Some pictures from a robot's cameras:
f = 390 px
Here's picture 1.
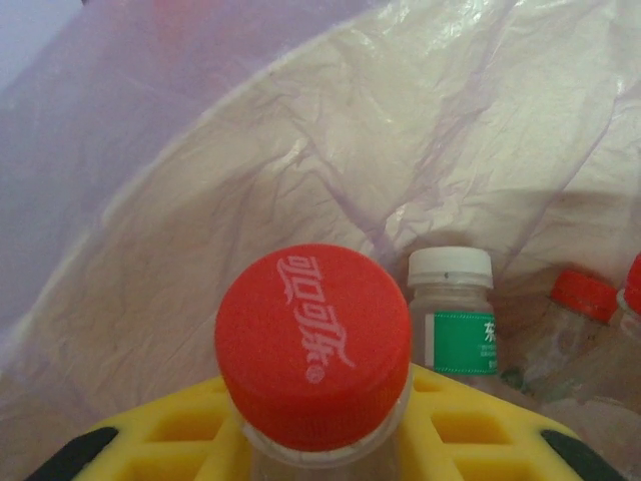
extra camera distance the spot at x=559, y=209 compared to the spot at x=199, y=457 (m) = 0.15
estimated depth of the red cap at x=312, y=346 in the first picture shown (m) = 0.06
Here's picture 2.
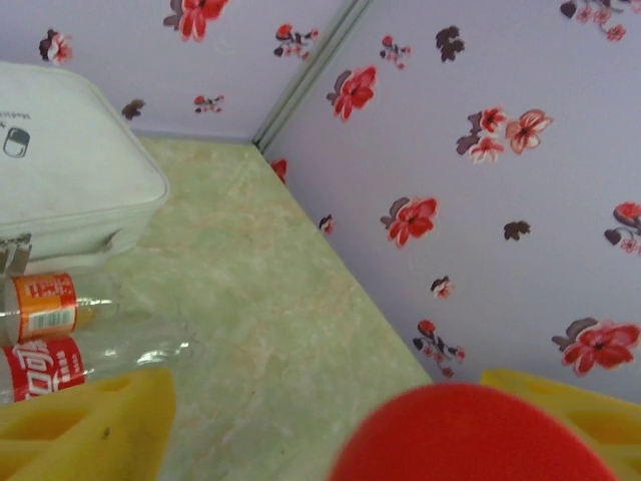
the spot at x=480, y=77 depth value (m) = 0.65
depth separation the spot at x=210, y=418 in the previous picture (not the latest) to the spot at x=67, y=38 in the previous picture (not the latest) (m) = 0.17
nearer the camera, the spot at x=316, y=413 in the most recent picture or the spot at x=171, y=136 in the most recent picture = spot at x=316, y=413 in the most recent picture
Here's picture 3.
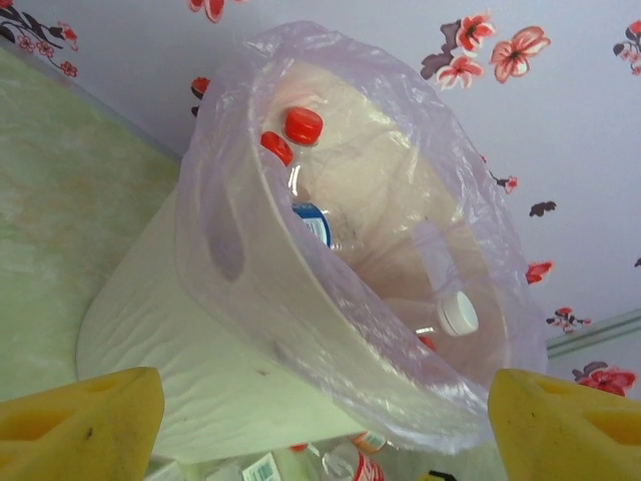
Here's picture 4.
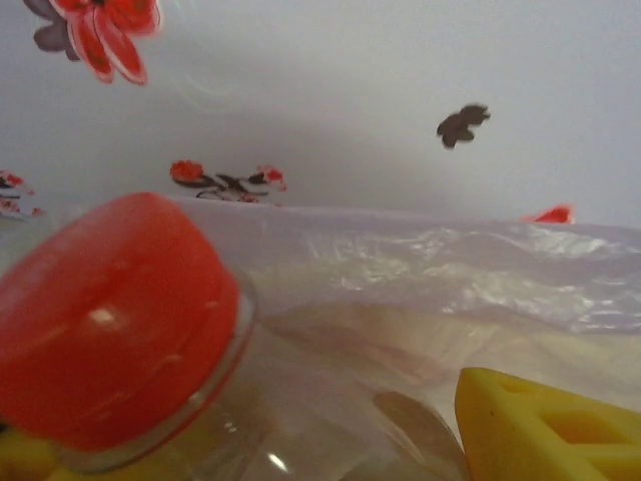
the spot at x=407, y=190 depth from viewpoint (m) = 0.36
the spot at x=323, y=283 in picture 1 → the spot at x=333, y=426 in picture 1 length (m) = 0.02
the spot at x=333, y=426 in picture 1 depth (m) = 0.05
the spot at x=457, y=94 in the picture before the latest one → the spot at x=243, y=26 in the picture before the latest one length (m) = 0.29
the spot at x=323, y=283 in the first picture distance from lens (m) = 0.07
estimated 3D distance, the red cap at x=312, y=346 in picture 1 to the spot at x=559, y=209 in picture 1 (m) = 0.20
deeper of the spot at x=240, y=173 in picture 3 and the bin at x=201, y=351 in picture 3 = bin at x=201, y=351 in picture 3
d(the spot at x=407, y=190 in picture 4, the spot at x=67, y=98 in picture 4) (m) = 0.29
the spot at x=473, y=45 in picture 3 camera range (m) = 0.48
